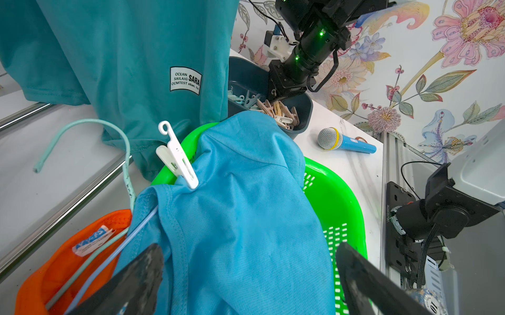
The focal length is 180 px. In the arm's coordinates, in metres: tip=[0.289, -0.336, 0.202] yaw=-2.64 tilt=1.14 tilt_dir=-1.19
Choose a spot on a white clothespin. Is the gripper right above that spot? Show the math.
White clothespin: pixel (171, 153)
Where the gripper would land: (224, 272)
Offset right in the picture ≈ -0.069 m
Offset up in the picture ≈ 0.095 m
Picture right, in the arm's axes = (cos(yaw), sin(yaw)) = (cos(-2.64), sin(-2.64)) = (-0.877, -0.481)
Picture up, in the arm's axes = (-sin(yaw), cos(yaw)) = (0.481, -0.877)
Move = offset right × picture right + offset up × picture up = -0.069 × (-0.877, -0.481) + 0.095 × (0.481, -0.877) = (0.106, -0.050) m
Target = tip + move = (0.289, -0.336) + (0.106, -0.050) = (0.395, -0.386) m
Length of the move = √(0.106² + (-0.050)²) = 0.117 m
Lined up (within 0.02 m)? 0.117 ≥ 0.02, so no
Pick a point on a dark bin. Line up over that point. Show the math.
Dark bin: pixel (248, 77)
Where the gripper would land: (224, 272)
Offset right in the picture ≈ 0.034 m
Offset up in the picture ≈ 0.416 m
Picture right, in the arm's axes = (cos(yaw), sin(yaw)) = (cos(-2.64), sin(-2.64)) = (-0.877, -0.481)
Picture up, in the arm's axes = (-sin(yaw), cos(yaw)) = (0.481, -0.877)
Move = offset right × picture right + offset up × picture up = 0.034 × (-0.877, -0.481) + 0.416 × (0.481, -0.877) = (0.170, -0.381) m
Target = tip + move = (0.289, -0.336) + (0.170, -0.381) = (0.459, -0.717) m
Length of the move = √(0.170² + (-0.381)²) = 0.417 m
Lined up before moving (within 0.02 m)? 0.417 ≥ 0.02, so no
